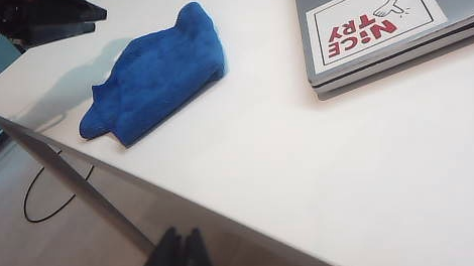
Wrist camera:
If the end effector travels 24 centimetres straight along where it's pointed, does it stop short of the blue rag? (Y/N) Y
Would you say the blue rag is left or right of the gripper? left
